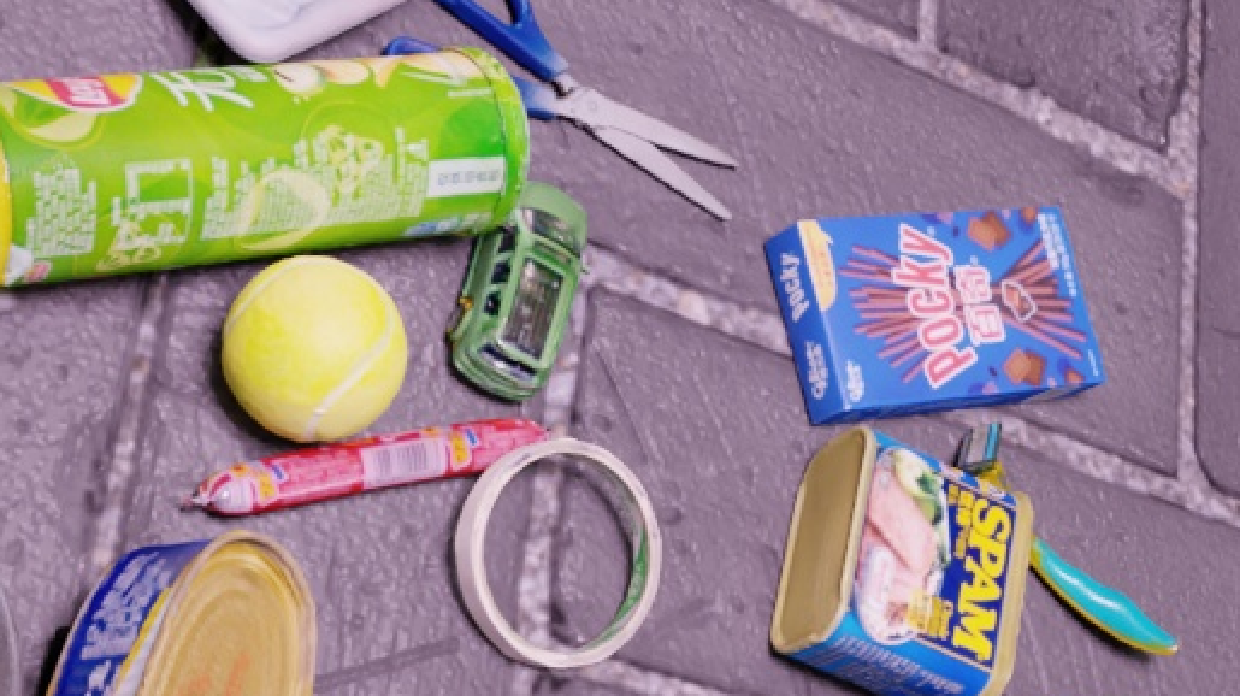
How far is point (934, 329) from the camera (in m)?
0.955
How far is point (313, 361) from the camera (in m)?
0.751
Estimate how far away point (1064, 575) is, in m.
0.954
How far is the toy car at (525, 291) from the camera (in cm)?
85.6
